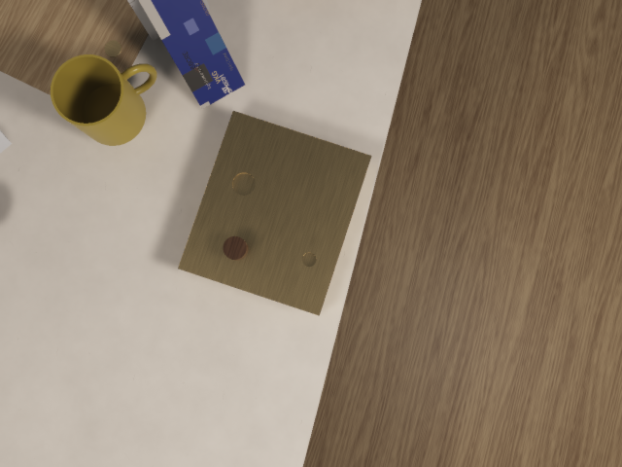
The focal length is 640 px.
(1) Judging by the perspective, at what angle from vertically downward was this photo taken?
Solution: 5°.
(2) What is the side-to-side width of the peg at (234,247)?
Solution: 29 mm.
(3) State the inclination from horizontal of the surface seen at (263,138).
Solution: 0°.
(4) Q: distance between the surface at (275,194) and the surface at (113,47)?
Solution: 304 mm.
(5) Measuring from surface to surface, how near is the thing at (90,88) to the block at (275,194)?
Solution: 106 mm.
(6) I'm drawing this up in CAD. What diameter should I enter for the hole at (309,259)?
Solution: 18 mm.
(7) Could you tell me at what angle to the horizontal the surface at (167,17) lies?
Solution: 48°.
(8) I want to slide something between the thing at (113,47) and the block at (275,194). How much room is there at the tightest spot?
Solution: 181 mm.
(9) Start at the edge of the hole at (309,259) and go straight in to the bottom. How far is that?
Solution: 6 mm.
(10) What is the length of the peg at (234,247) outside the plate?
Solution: 22 mm.
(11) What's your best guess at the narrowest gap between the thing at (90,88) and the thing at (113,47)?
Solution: 35 mm.
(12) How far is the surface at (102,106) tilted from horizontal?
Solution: 0°.
